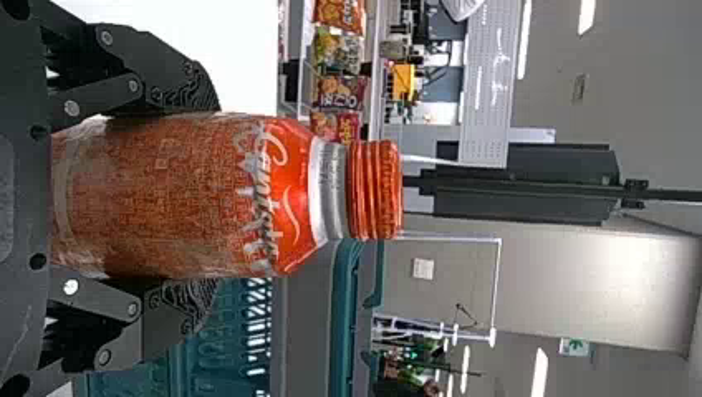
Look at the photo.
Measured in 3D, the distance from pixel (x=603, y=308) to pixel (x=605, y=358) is 114 centimetres.
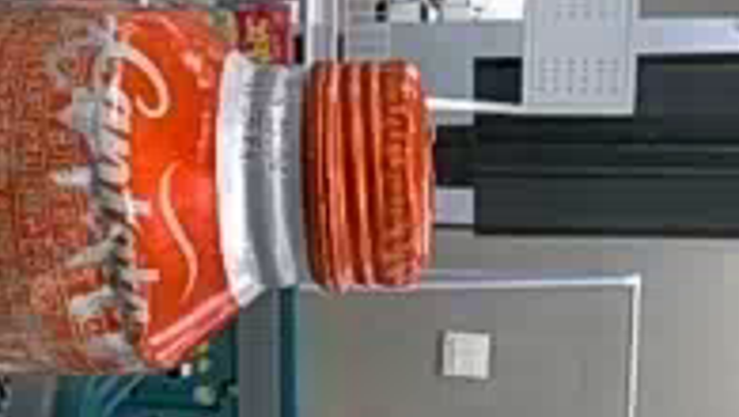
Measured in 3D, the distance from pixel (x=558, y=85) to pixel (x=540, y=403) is 113 centimetres.
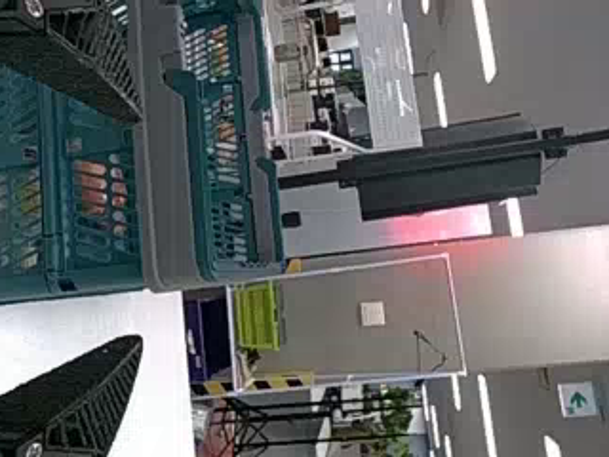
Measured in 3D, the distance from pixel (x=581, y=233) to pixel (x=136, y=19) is 242 centimetres.
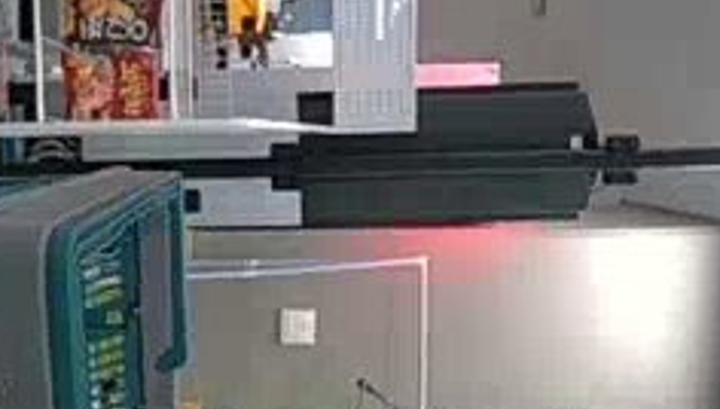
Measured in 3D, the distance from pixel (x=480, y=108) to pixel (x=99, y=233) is 144 centimetres.
